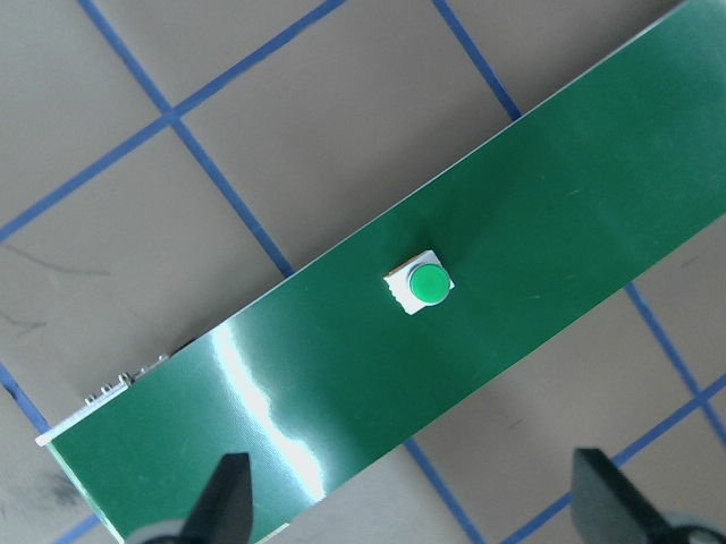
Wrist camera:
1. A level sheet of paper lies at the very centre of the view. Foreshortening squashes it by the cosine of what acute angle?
4 degrees
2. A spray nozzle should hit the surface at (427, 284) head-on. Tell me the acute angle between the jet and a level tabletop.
85 degrees
